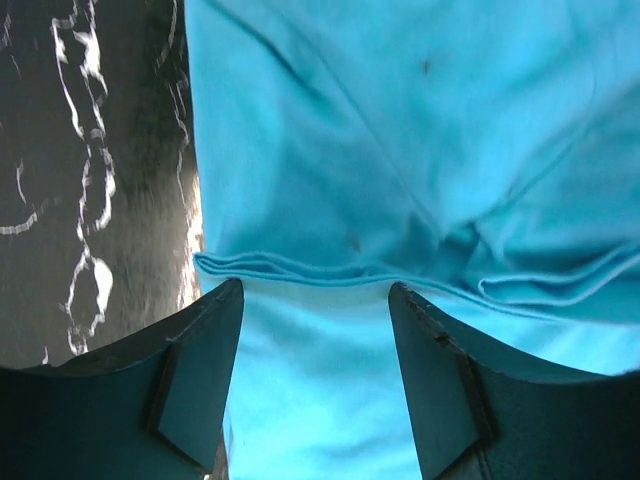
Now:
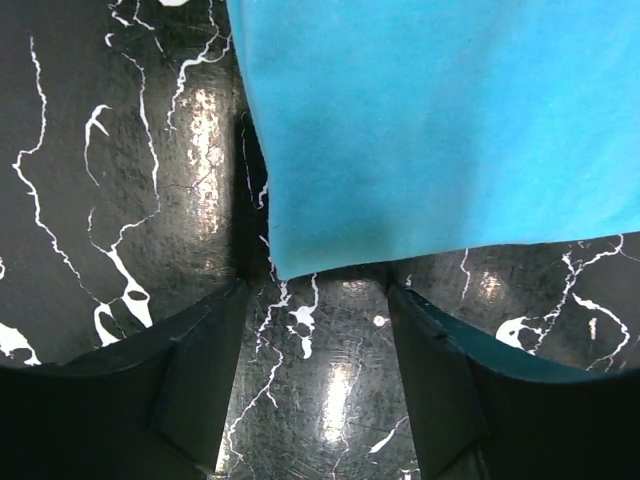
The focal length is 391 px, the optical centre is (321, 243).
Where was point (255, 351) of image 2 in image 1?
out of view
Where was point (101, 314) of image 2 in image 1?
out of view
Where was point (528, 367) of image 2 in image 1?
on the gripper
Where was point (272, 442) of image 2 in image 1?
out of view
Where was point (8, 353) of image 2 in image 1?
out of view
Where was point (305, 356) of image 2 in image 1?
out of view
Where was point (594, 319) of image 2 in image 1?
out of view
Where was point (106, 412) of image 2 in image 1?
on the gripper
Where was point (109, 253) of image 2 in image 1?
out of view
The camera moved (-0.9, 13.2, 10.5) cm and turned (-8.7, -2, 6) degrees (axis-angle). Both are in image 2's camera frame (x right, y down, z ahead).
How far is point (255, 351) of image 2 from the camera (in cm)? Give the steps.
Same point in image 1: out of view, so can't triangulate
Depth ≈ 16.5 cm
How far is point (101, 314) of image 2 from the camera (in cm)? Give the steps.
Same point in image 1: out of view, so can't triangulate
Depth ≈ 15.6 cm
